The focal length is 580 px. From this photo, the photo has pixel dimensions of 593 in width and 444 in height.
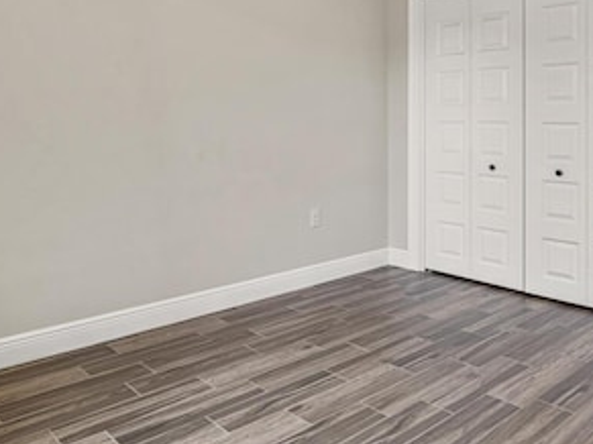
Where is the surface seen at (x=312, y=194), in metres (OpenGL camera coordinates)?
(0.13, 0.22, -4.18)

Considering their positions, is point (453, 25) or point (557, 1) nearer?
point (557, 1)

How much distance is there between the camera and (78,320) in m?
3.22

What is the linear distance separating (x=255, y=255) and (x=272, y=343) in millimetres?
793

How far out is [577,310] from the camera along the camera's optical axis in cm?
362

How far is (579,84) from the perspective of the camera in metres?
3.39

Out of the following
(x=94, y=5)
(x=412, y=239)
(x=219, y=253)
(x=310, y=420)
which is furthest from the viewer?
(x=412, y=239)

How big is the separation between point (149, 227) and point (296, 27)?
1.68 meters

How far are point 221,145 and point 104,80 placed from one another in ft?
2.69

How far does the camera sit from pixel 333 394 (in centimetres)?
268

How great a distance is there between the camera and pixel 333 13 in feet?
13.4

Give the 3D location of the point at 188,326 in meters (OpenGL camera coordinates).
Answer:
(-0.61, -0.57, -3.53)

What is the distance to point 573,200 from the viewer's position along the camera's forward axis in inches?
140

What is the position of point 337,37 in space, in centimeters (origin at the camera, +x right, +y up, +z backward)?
(31, 140, -415)

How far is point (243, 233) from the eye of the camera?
3826mm

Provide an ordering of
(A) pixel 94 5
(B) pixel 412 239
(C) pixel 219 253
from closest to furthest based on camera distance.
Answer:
(A) pixel 94 5 → (C) pixel 219 253 → (B) pixel 412 239

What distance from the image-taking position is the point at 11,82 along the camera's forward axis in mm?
2810

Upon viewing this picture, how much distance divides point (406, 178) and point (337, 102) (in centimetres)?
85

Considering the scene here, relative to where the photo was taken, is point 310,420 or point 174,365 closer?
point 310,420

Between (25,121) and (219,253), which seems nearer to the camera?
(25,121)

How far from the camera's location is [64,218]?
3.08 metres

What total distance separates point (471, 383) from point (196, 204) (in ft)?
6.00

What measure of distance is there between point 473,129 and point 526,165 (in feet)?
1.58
